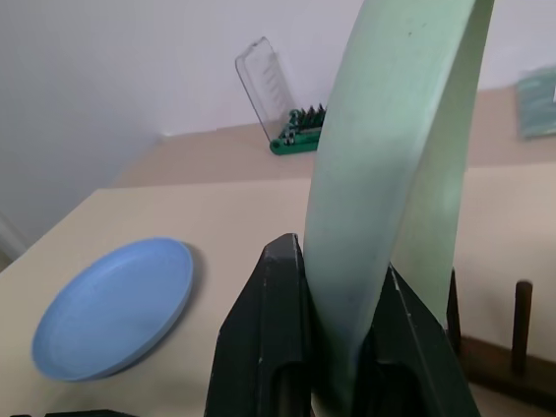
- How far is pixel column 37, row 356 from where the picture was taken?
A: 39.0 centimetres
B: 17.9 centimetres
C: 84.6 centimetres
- A: 39.0 centimetres
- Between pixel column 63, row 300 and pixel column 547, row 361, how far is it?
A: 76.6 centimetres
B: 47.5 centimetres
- B: 47.5 centimetres
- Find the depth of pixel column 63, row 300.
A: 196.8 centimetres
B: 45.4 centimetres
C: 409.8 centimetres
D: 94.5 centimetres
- B: 45.4 centimetres
